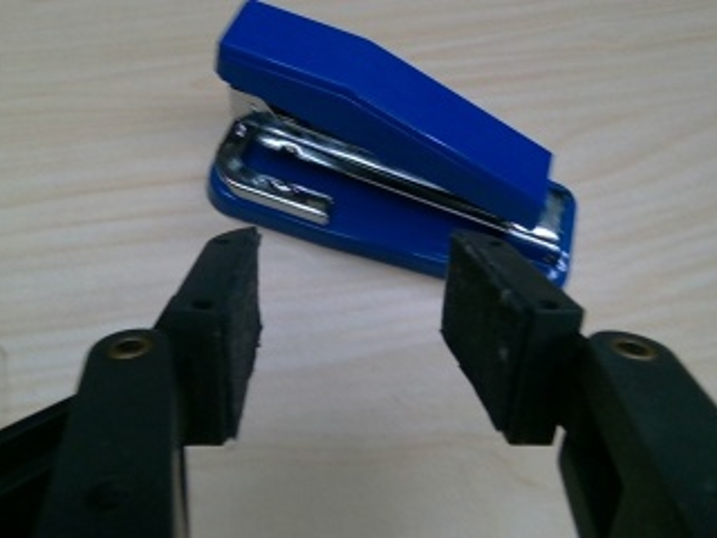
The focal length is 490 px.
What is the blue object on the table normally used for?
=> Fastening sheets of paper together
Check: the surface at 431,494 nearer than 0.3 m to camera?
=> yes
Depth-wise, how much farther is the surface at 695,117 than the surface at 135,99 (metres)? Reply in plain English.
=> Close to 0.031 m.
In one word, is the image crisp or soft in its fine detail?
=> Soft
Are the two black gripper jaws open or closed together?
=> Open
Camera distance of the stapler at pixel 386,146 (metres)? Reply in plain English.
=> The camera is 0.152 m from the stapler at pixel 386,146.
